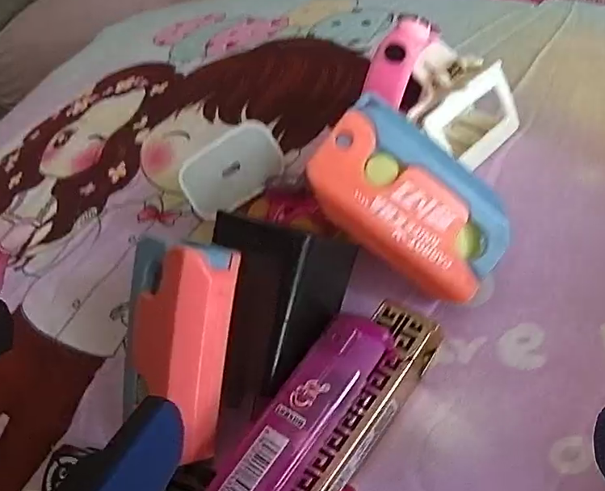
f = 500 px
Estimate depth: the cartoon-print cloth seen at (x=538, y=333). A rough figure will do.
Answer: About 146 mm from the camera.
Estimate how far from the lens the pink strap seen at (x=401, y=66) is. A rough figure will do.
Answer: The camera is 176 mm from the pink strap seen at (x=401, y=66).
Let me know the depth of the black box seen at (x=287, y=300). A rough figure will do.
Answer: Its depth is about 140 mm.
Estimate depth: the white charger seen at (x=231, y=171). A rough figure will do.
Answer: Maybe 199 mm.
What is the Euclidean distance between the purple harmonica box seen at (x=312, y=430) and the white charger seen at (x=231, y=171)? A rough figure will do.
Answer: Around 111 mm, point to point.
